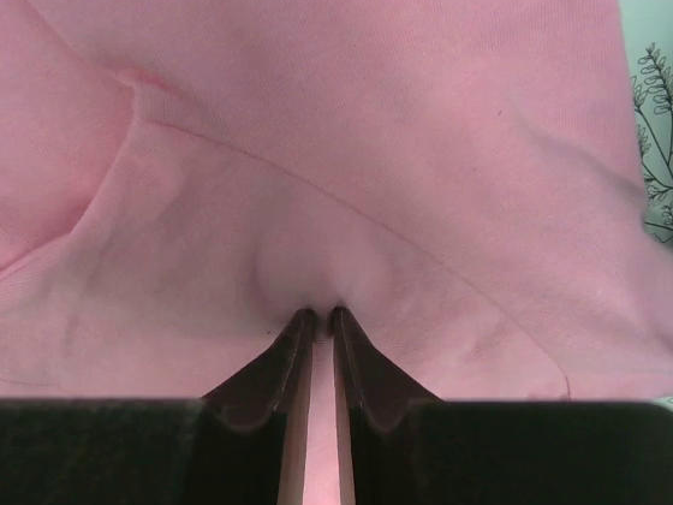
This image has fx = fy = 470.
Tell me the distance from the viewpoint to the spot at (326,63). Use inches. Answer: 4.6 in
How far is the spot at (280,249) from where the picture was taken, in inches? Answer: 5.4 in
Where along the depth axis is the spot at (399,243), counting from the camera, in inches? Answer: 5.8 in
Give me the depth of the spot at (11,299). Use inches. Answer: 4.8 in
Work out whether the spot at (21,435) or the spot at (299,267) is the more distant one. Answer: The spot at (299,267)
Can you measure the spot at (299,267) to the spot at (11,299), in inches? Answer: 3.1 in
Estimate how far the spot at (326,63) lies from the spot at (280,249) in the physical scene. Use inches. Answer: 2.1 in
